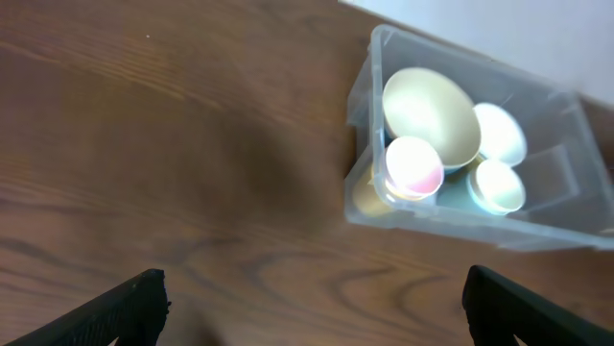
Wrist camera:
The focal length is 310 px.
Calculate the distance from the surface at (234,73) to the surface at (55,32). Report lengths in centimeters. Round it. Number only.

25

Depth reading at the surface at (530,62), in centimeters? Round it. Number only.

73

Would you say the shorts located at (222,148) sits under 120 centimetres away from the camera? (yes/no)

not visible

